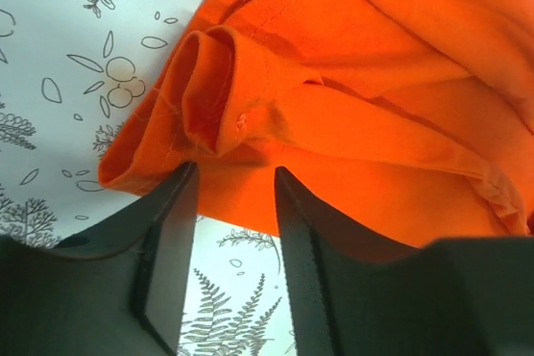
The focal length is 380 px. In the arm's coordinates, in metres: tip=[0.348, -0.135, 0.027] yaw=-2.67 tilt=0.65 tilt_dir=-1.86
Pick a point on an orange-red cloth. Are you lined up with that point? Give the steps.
Orange-red cloth: pixel (369, 52)
Going straight down, the gripper lands at: (225, 166)
Offset right in the image ≈ 0.071 m
Offset up in the image ≈ 0.040 m
Image right, in the arm's axes = (cos(yaw), sin(yaw)) = (cos(-2.67), sin(-2.67)) = (-0.891, -0.454)
Image up, in the arm's axes = (-sin(yaw), cos(yaw)) = (0.454, -0.891)
Move = offset right × image right + offset up × image up = 0.071 × (-0.891, -0.454) + 0.040 × (0.454, -0.891) = (-0.045, -0.068) m
Target = tip + move = (0.348, -0.135) + (-0.045, -0.068) = (0.303, -0.203) m
Length of the move = √((-0.045)² + (-0.068)²) = 0.082 m
Lined up (within 0.02 m)? 0.082 ≥ 0.02, so no
